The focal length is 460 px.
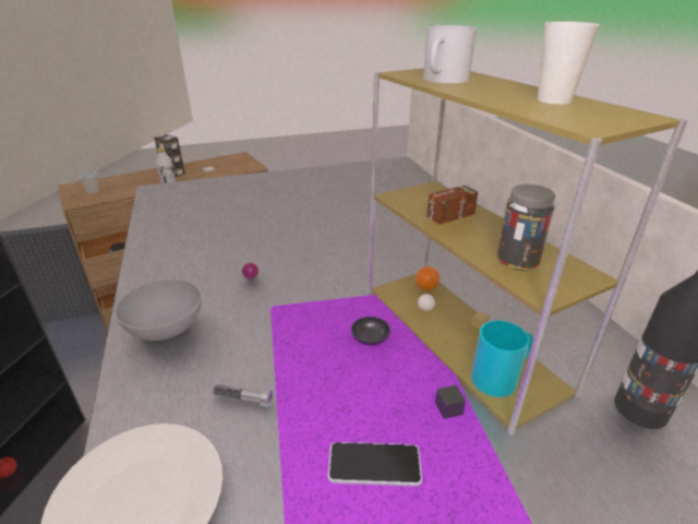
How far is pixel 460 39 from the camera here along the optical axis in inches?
29.32

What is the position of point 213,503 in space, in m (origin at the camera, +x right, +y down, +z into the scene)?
(-0.195, 0.347, 0.655)

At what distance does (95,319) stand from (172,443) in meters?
1.95

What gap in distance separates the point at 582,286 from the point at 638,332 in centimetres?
39.5

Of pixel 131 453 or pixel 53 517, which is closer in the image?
pixel 53 517

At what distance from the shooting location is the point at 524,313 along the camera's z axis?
105.8cm

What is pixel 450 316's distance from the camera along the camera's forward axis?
3.404ft

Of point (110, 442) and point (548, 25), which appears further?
point (110, 442)

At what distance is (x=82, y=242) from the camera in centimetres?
205.3

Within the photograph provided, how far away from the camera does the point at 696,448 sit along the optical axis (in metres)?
0.76

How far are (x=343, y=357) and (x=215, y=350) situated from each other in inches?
10.55

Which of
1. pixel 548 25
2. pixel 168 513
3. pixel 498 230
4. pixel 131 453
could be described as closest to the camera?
pixel 548 25

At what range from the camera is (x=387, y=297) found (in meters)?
1.10

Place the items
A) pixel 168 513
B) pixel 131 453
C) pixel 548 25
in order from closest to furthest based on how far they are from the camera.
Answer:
pixel 548 25 < pixel 168 513 < pixel 131 453

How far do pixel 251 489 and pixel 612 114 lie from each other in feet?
2.44

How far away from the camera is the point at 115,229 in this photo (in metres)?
1.97

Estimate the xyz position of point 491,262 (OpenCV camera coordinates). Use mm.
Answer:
(238, 1, 762)

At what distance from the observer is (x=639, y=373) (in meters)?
0.76

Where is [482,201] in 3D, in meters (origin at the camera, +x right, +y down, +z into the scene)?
(0.431, -0.195, 1.472)

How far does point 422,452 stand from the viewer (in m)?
0.75

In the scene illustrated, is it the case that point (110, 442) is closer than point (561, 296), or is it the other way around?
point (561, 296)

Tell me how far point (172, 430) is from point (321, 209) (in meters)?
0.92

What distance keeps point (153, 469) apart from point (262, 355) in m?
0.29
